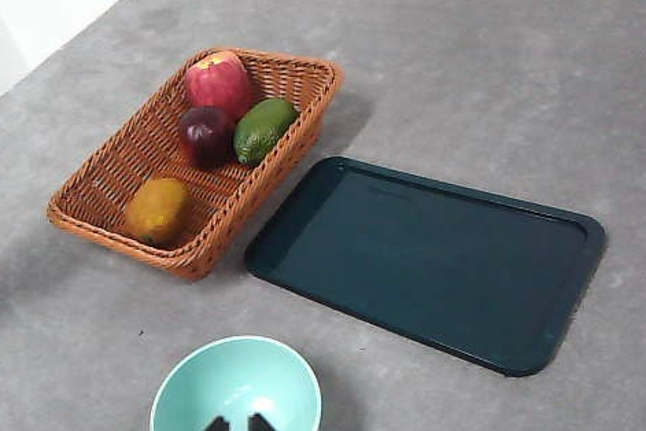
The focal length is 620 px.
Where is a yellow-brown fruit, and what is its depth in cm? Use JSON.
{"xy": [158, 210], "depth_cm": 57.2}
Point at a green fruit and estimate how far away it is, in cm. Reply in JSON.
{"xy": [265, 128], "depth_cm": 59.5}
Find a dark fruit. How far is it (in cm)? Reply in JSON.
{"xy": [205, 133], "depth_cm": 61.1}
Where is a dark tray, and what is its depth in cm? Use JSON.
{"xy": [429, 264], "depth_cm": 51.4}
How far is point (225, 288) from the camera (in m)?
0.557
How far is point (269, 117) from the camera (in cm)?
59.9
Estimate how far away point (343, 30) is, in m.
0.771
